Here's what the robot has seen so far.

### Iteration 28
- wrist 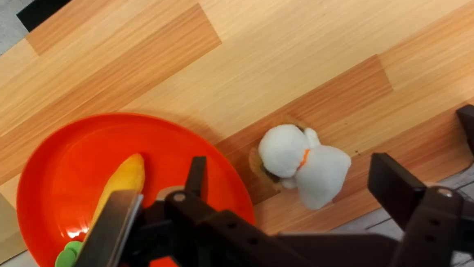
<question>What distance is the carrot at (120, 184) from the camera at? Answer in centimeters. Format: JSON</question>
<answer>{"estimate_cm": 20.9}</answer>
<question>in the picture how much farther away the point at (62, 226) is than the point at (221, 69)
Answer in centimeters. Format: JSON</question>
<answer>{"estimate_cm": 4.3}</answer>

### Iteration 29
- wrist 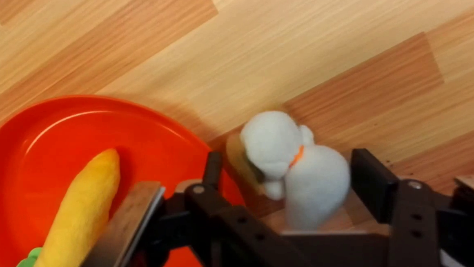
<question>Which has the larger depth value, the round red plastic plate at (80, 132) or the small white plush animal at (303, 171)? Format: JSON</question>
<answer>{"estimate": "round red plastic plate"}</answer>
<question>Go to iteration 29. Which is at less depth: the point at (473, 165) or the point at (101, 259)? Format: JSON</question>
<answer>{"estimate": "point at (101, 259)"}</answer>
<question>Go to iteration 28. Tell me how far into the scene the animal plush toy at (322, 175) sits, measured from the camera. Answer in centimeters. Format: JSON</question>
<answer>{"estimate_cm": 19.4}</answer>
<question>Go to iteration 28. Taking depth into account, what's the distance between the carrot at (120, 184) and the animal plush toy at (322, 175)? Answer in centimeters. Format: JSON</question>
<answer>{"estimate_cm": 13.7}</answer>
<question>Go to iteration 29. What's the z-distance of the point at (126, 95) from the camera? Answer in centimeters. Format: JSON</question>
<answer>{"estimate_cm": 18.1}</answer>
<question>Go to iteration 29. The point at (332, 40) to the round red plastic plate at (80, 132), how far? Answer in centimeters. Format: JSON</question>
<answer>{"estimate_cm": 16.0}</answer>
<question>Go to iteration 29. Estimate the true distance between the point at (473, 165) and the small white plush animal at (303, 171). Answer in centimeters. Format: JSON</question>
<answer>{"estimate_cm": 10.0}</answer>
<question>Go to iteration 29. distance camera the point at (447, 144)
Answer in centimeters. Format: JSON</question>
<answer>{"estimate_cm": 16.2}</answer>
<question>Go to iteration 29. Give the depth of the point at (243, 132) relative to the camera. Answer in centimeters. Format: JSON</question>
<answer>{"estimate_cm": 15.4}</answer>
